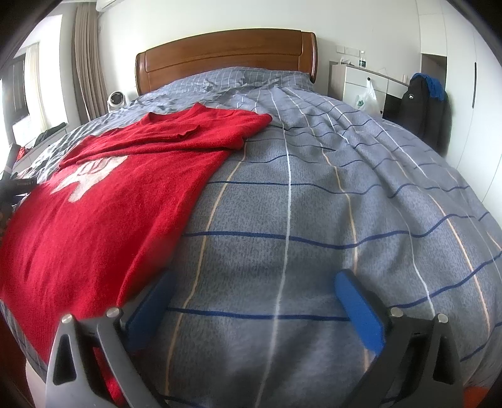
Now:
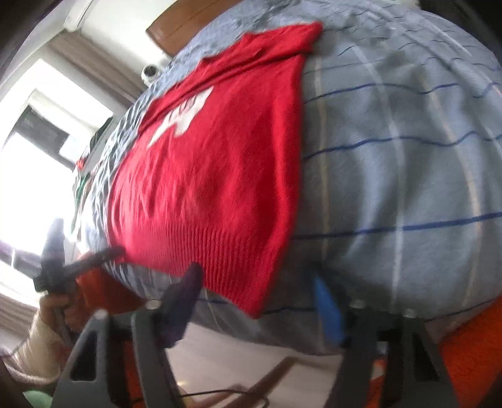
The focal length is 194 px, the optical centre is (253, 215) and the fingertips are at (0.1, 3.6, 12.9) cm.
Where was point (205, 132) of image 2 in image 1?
[85, 216]
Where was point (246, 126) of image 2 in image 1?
[118, 233]
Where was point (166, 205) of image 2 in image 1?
[35, 282]
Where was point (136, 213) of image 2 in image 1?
[18, 267]
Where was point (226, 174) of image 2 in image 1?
[81, 290]
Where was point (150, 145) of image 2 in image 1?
[53, 192]
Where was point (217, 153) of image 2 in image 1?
[82, 255]
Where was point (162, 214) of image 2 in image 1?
[31, 289]
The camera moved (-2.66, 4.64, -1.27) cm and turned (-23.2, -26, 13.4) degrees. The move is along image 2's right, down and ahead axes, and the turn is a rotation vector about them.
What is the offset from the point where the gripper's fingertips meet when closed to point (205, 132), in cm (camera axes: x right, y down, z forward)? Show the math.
Same point in image 1: (85, 216)
Lens distortion: too large to triangulate
Depth ≈ 15.6 cm
Right of the camera ≈ -4.3 cm
Down from the camera ≈ -7.4 cm
Offset = (right, down, depth) − fingertips = (-4.3, -7.4, 15.6) − (0.1, 3.6, 12.9) = (-4.4, -11.0, 2.7) cm
Between the fingers? no
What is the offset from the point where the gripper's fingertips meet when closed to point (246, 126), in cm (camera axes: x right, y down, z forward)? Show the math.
Same point in image 1: (118, 233)
Lens distortion: too large to triangulate
Depth ≈ 13.0 cm
Right of the camera ≈ -0.5 cm
Down from the camera ≈ -6.5 cm
Offset = (right, down, depth) − fingertips = (-0.5, -6.5, 13.0) − (0.1, 3.6, 12.9) = (-0.6, -10.1, 0.1) cm
Between the fingers? no
